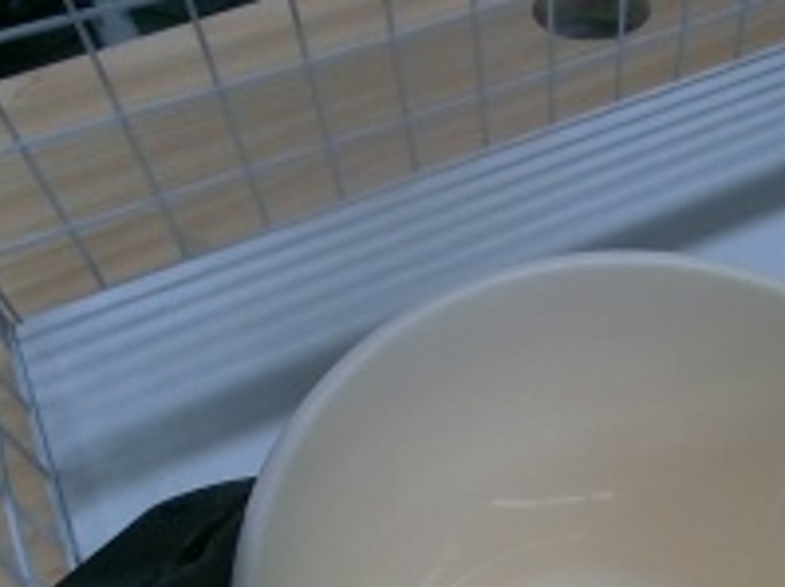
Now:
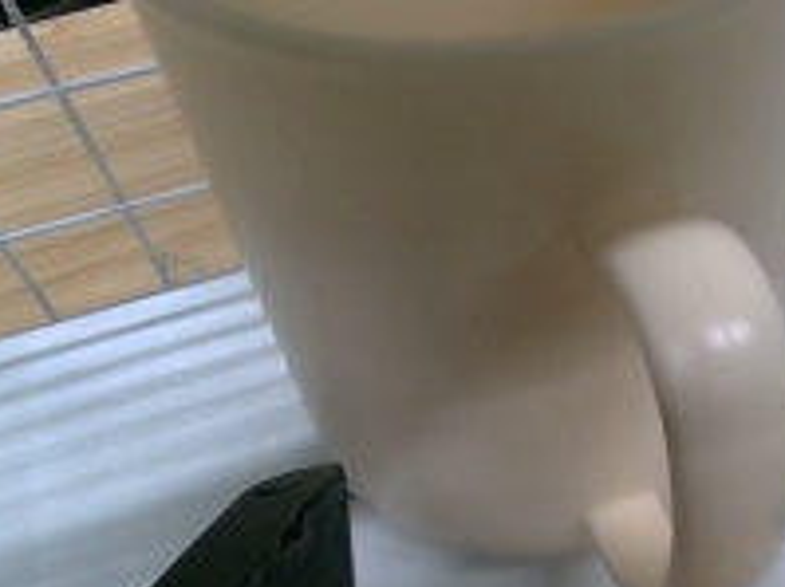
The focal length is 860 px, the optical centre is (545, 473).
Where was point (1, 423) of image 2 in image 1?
[88, 356]
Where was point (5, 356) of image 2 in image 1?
[78, 313]
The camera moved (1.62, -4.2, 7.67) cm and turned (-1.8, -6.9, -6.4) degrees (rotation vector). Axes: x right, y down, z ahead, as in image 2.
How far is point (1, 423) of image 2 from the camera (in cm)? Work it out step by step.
Match in image 1: (88, 356)
Lens distortion: small
With the camera's turn undone = (88, 356) rotated by (1.8, 6.9, 6.4) degrees = (227, 293)
Shift in x = 227 - 1 = 226 px
Pixels from centre = 227 - 545 = -318 px
Depth = (focal length · move right - pixels from centre · move ahead) / shift = (860 · 1.62 - (-318) · 7.67) / 226 = (1393.2 - (-2439.06)) / 226 = 3832.26 / 226 = 17.0 cm
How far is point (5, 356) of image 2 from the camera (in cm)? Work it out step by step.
Match in image 1: (78, 313)
Lens distortion: small
With the camera's turn undone = (78, 313) rotated by (1.8, 6.9, 6.4) degrees = (222, 251)
Shift in x = 222 - 5 = 217 px
Pixels from centre = 222 - 545 = -323 px
Depth = (focal length · move right - pixels from centre · move ahead) / shift = (860 · 1.62 - (-323) · 7.67) / 217 = (1393.2 - (-2477.41)) / 217 = 3870.61 / 217 = 17.8 cm
